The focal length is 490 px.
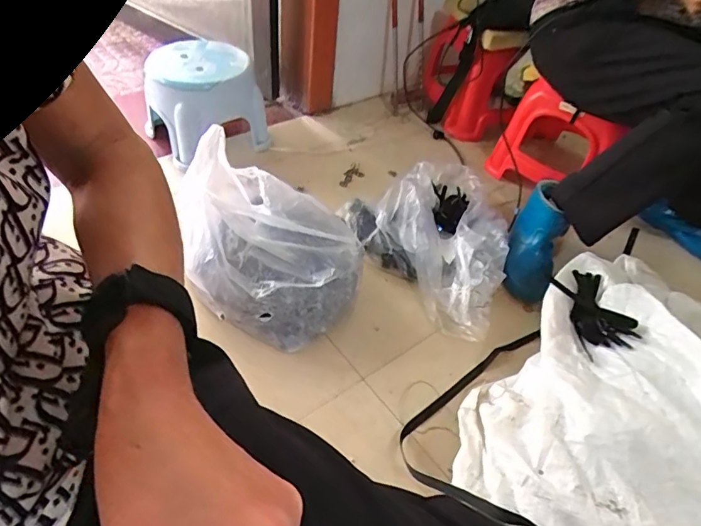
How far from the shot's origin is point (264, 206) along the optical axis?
0.813 metres

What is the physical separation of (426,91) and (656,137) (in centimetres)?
83.1

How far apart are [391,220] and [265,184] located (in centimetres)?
25.6

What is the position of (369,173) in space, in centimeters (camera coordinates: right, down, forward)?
(4.8, -22.7, 124.8)

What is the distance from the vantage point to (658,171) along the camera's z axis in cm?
80.9

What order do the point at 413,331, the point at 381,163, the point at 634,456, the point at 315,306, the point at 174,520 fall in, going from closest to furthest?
the point at 174,520 → the point at 634,456 → the point at 315,306 → the point at 413,331 → the point at 381,163

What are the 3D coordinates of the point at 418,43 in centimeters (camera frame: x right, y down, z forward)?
(20.5, -66.1, 147.4)

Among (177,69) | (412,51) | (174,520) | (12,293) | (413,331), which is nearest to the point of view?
(174,520)

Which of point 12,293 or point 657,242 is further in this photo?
point 657,242

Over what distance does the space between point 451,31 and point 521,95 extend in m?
0.278

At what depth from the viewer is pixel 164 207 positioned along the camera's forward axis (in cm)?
30.3

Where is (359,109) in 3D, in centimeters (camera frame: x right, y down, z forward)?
(2.6, -46.2, 147.1)

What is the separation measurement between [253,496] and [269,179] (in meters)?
0.754

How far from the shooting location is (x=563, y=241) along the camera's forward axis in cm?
100.6

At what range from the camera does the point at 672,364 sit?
654 mm

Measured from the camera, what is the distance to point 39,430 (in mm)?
268

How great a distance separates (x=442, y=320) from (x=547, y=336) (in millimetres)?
223

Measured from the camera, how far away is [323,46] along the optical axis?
1283 mm

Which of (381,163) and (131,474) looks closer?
(131,474)

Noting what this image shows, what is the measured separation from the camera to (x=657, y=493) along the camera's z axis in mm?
553

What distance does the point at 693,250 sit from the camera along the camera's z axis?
3.647ft

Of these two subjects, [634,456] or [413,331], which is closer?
[634,456]

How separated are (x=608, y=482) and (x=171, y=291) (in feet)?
1.783
